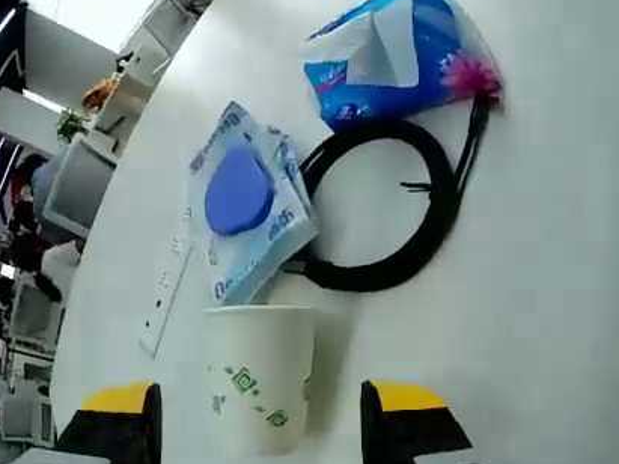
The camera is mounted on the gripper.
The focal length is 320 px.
Can you tell me whether the blue tissue pack at column 401, row 51 or the paper cup at column 261, row 377 is closer to the camera?
[a] the paper cup
[b] the blue tissue pack

a

Which is nearer to the camera, would you say: the white strip at column 163, row 297 or the spot at column 469, row 170?
[a] the white strip at column 163, row 297
[b] the spot at column 469, row 170

b

What's the distance to the spot at column 199, row 58 from the camera position?
[a] 439 mm
[b] 1548 mm
[c] 668 mm
[d] 1017 mm

c

Tell me which of the spot at column 232, row 14 and the spot at column 321, row 362 sits nearer to the lens.
[a] the spot at column 321, row 362
[b] the spot at column 232, row 14

a

Find the distance between the spot at column 445, row 121 and the camera.
[a] 130 mm
[b] 203 mm

b

Along the viewing direction, how far away is the spot at column 445, row 186?
[a] 301 mm
[b] 501 mm
[c] 836 mm
[d] 180 mm

d

depth of the spot at column 307, row 6
[a] 776 mm
[b] 1487 mm
[c] 405 mm
[d] 211 mm

c

